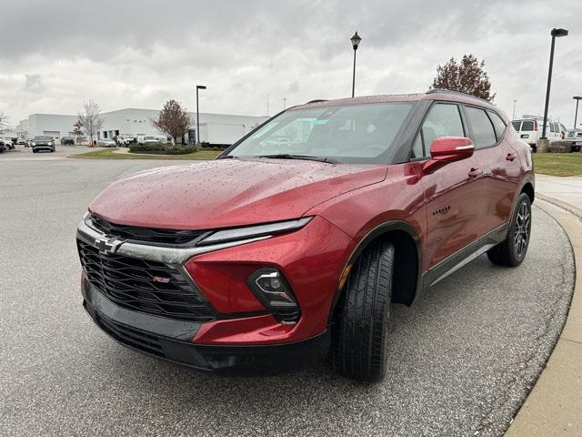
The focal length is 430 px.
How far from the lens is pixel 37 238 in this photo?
581 centimetres

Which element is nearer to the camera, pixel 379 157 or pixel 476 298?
pixel 379 157

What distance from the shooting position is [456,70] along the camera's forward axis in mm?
26766

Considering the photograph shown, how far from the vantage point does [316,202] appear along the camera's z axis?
199 cm

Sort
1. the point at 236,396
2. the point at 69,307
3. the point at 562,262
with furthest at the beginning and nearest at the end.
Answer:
the point at 562,262 → the point at 69,307 → the point at 236,396

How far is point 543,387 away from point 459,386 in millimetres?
452

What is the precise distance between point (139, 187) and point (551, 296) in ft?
11.4

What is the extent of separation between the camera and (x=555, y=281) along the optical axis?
4.07 m

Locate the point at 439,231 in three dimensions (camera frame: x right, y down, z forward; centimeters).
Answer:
(99, 9, 284)

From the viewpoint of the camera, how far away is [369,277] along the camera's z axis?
2178mm

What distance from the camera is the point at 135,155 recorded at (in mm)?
30766

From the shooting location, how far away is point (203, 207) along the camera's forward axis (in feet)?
6.49

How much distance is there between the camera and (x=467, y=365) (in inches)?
103

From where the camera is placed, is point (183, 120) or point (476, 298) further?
point (183, 120)

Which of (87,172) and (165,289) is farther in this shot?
(87,172)

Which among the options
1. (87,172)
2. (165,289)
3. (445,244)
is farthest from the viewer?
(87,172)

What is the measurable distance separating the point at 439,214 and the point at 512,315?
47.0 inches

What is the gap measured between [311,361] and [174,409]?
2.60ft

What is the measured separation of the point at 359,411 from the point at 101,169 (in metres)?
17.0

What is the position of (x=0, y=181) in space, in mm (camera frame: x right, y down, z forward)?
(-8554, -1084, 12578)

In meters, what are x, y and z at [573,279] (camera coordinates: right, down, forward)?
(2.70, 0.59, 4.09)

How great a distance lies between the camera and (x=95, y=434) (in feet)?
6.66

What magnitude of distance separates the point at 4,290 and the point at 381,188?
3.54m
